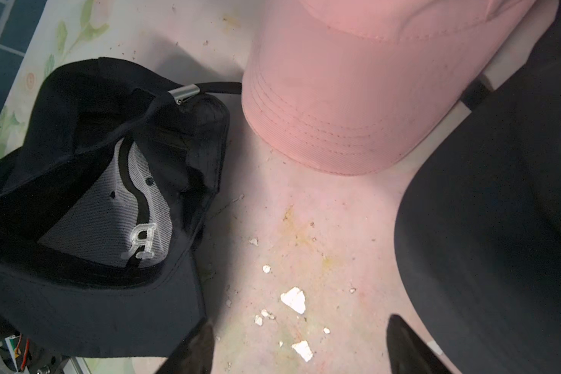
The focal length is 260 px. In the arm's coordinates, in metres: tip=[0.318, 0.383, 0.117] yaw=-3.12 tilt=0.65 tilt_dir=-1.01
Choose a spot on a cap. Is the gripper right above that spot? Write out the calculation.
Cap: pixel (525, 231)
Going straight down, the gripper lands at: (345, 265)
Error right in the picture: about 0.100 m
Error up in the picture: about 0.030 m
Picture right, in the arm's axes = (cos(yaw), sin(yaw)) = (cos(-3.12), sin(-3.12)) = (-1.000, -0.022)
Picture up, in the arm's axes = (-sin(yaw), cos(yaw)) = (0.022, -1.000)
Move = error right * picture right + error up * picture up = 0.100 * (-1.000, -0.022) + 0.030 * (0.022, -1.000) = (-0.099, -0.032) m
New position = tip + move = (0.318, 0.383) + (-0.099, -0.032) = (0.219, 0.351) m
Distance to move = sqrt((-0.099)^2 + (-0.032)^2) = 0.104 m
Lined up (within 0.02 m)? 0.104 >= 0.02, so no
